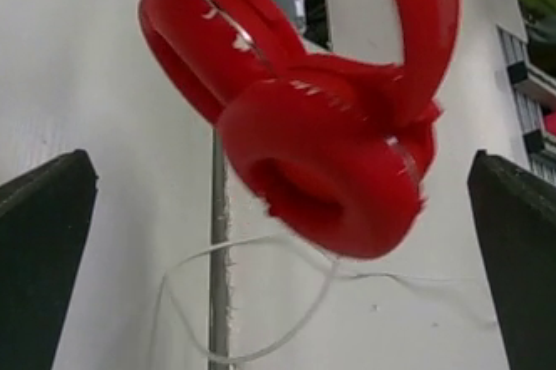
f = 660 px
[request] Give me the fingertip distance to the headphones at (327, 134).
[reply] Approximately 6.8 cm.
